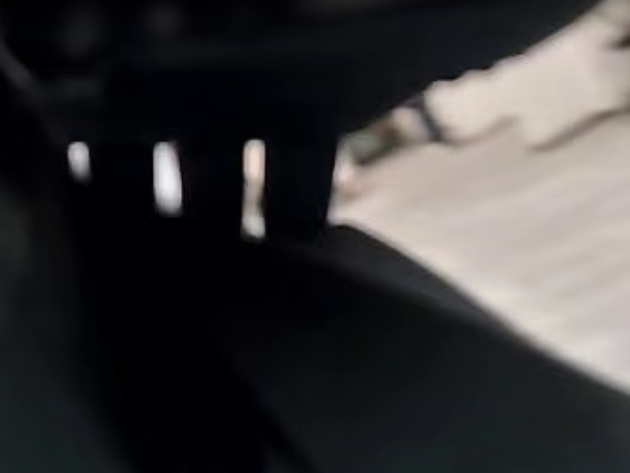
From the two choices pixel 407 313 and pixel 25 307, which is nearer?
pixel 25 307

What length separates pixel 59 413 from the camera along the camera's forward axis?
0.224 ft

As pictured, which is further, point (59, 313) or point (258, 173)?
point (258, 173)

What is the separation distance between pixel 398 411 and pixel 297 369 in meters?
0.015

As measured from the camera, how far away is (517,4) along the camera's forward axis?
2.63 inches

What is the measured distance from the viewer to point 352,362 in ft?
0.287

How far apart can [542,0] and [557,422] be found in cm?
5.6

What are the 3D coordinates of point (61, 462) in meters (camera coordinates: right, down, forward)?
(-0.034, 0.030, 0.070)

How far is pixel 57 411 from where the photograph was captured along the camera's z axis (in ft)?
0.223

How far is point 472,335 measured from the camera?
0.095m

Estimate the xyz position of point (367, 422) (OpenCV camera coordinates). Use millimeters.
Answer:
(7, 26, 82)

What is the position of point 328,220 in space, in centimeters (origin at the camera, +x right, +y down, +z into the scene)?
(0.2, -0.3, 11.6)

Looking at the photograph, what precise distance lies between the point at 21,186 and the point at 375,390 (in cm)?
5.7

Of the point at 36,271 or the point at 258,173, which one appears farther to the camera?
the point at 258,173

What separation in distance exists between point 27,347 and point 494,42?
6.5 cm

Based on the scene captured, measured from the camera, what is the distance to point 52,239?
0.217 ft

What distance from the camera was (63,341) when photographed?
67 millimetres

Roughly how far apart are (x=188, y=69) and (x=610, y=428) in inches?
2.97

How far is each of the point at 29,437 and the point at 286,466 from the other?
35mm

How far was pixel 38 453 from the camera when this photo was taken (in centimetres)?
6.9

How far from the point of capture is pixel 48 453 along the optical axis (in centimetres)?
6.9
